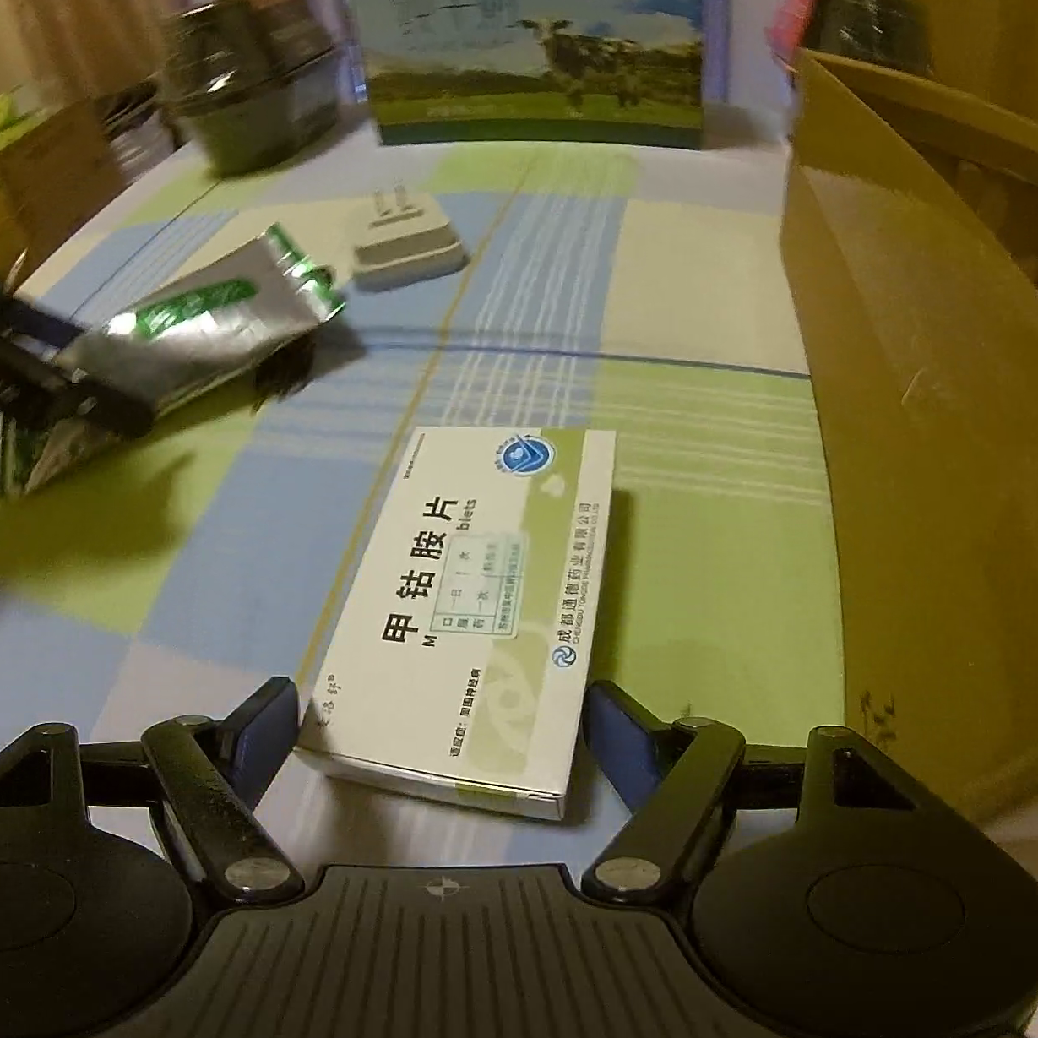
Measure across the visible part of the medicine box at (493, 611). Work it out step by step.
Real span ≈ 6.1 cm
Endpoints: (351, 587), (594, 628)
Span in the image = √((594 - 351)² + (628 - 587)²) = 246 px
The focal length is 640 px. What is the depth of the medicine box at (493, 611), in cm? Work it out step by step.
Depth = focal length · real span / span in the image = 640 · 6.1 / 246 = 15.9 cm
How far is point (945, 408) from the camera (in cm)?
10.8
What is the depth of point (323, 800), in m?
0.168
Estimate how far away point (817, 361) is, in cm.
22.7
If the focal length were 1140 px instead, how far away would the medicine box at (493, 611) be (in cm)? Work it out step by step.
Depth = focal length · real span / span in the image = 1140 · 6.1 / 246 = 28.3 cm
